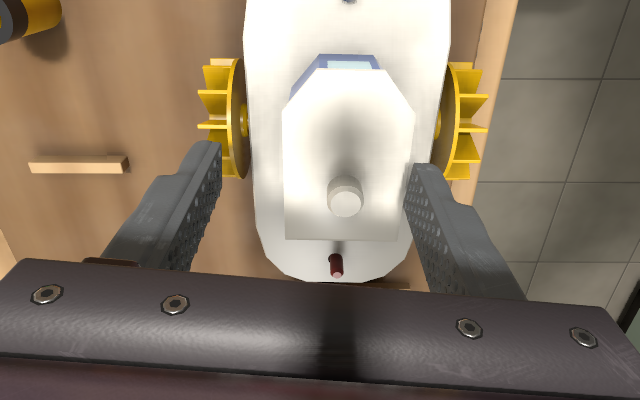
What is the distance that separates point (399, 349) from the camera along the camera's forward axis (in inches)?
2.64

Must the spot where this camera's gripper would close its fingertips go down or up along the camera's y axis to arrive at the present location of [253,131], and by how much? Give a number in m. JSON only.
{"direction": "up", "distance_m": 0.025}

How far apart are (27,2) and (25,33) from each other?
15 millimetres

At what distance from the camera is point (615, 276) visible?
4.608 ft

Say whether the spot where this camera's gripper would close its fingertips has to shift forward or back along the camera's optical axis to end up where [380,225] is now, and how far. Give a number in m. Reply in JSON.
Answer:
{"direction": "forward", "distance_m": 0.035}

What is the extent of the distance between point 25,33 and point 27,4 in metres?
0.014

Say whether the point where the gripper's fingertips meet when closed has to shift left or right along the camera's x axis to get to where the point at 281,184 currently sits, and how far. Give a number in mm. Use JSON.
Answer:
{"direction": "left", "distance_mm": 20}

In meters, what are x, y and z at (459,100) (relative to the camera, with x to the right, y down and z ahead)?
(0.066, -0.047, 0.196)

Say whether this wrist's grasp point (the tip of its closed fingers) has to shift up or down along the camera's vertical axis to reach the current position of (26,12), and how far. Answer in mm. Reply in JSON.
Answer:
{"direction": "up", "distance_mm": 81}

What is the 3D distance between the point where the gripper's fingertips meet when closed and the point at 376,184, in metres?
0.035

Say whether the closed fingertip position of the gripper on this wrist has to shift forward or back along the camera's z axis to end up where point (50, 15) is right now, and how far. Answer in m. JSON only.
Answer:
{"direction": "forward", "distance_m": 0.059}

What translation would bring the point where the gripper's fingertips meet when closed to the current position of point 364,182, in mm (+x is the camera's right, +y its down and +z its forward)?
(21, 2, 22)

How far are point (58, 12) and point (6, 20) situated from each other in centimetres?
4.0

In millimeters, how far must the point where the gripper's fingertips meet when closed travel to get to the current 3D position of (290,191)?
28

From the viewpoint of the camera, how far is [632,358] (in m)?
0.071

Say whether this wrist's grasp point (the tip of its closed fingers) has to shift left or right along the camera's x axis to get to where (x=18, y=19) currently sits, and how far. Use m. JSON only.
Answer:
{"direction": "left", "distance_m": 0.141}

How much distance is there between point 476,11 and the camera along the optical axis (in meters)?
0.231

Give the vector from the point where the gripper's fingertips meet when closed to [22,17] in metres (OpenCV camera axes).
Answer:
(-0.141, -0.078, 0.036)

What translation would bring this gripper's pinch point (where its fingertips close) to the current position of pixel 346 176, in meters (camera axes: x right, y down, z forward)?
(0.013, 0.000, 0.019)

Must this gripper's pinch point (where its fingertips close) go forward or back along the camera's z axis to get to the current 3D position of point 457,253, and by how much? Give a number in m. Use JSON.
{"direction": "back", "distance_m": 0.051}
